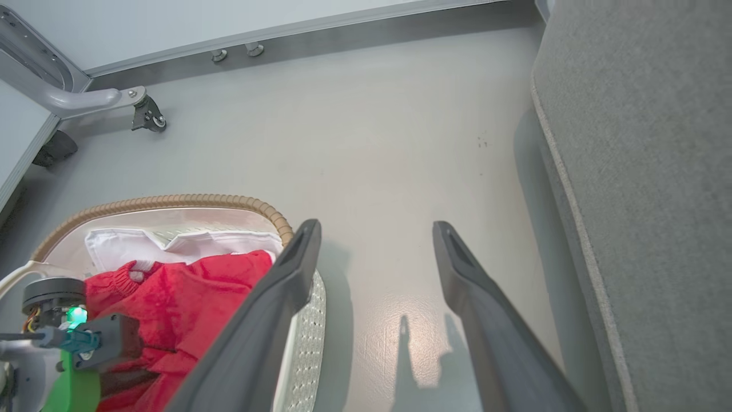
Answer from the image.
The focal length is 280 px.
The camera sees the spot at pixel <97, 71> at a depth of 60.0 centimetres.
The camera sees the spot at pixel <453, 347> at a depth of 29.7 centimetres.
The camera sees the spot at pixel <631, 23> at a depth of 15.0 centimetres.
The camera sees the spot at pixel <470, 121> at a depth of 42.8 centimetres.
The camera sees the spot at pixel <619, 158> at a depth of 16.6 centimetres.
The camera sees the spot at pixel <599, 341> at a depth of 21.2 centimetres.
